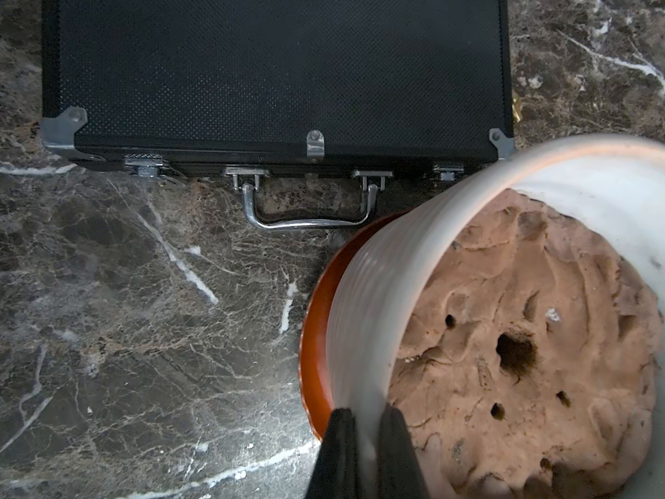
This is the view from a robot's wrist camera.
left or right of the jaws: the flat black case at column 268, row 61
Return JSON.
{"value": "left"}
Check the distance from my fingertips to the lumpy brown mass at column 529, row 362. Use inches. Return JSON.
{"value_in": 3.2}
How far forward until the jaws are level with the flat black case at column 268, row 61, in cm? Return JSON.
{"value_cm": 16.1}
